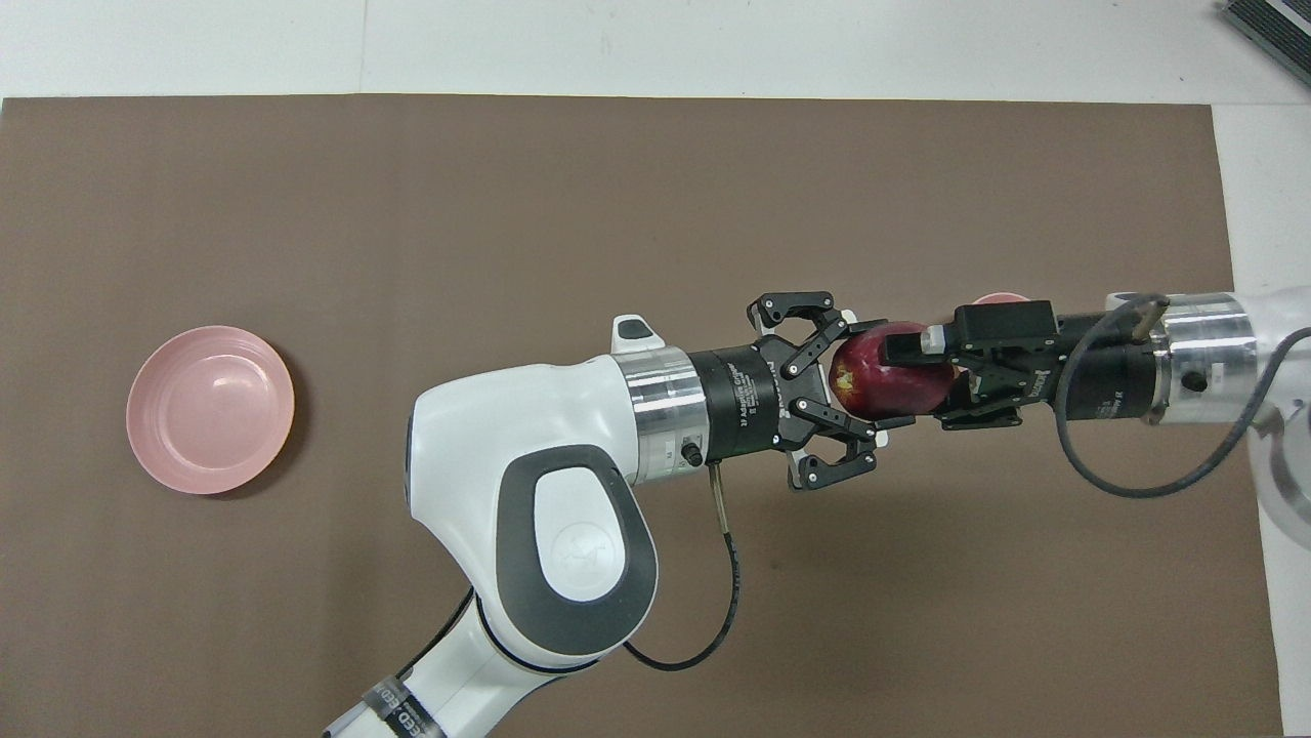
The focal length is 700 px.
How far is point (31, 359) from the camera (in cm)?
87.7
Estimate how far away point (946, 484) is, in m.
0.86
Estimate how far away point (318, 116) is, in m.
0.93
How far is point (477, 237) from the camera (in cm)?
90.0
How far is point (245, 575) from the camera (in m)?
0.83
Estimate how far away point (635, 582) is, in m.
0.37
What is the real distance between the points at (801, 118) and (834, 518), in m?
0.52
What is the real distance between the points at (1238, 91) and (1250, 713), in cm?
78.9
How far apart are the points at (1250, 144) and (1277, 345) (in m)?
0.70
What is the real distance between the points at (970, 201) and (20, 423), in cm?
122.3
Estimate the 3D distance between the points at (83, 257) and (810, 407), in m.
0.95
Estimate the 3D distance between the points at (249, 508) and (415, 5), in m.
0.69
